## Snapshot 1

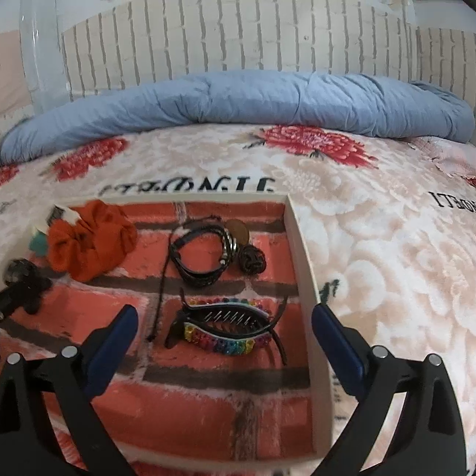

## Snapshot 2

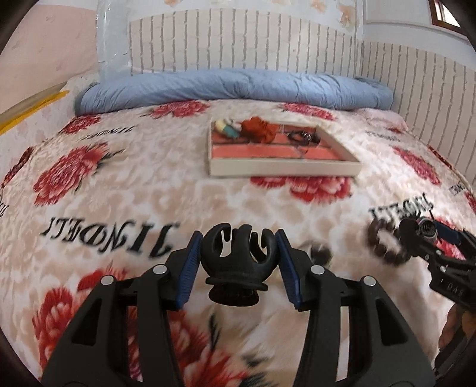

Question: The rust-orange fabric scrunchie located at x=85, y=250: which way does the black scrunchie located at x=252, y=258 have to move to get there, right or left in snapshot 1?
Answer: left

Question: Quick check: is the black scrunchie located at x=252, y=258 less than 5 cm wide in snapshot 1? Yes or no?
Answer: yes

